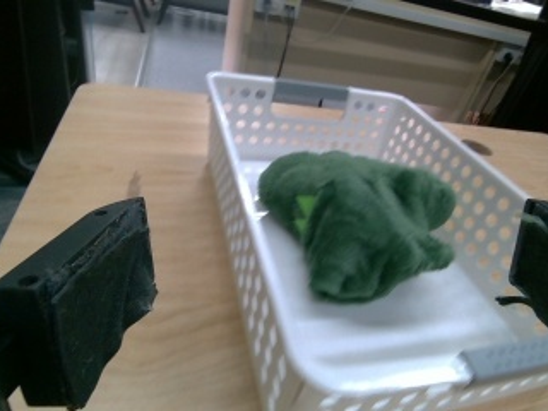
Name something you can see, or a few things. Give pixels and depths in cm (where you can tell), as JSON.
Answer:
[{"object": "basket", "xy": [230, 172]}, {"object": "green cloth", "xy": [353, 223], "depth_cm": 24.0}]

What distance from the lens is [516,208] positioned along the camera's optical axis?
261 mm

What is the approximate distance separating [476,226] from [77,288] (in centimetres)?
30.2

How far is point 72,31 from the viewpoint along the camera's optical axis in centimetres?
129.0

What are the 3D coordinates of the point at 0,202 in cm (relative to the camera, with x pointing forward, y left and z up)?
(119.7, 85.1, 0.8)

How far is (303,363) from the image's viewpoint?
0.12 metres

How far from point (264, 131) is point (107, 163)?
14.8cm

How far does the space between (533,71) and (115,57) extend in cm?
226.7

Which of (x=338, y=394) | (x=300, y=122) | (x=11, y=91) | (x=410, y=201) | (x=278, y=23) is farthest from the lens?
(x=278, y=23)

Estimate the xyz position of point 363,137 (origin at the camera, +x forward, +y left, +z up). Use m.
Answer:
(0.405, -0.099, 0.075)

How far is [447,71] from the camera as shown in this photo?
1.70 metres

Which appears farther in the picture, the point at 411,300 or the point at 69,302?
the point at 411,300

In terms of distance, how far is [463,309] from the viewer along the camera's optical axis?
0.27 meters

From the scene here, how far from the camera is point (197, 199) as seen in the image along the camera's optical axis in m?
0.32

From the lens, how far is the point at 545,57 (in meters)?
1.31

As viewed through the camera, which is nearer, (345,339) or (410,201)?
(345,339)

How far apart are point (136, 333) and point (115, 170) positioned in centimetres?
16.8

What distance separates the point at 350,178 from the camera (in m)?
0.26
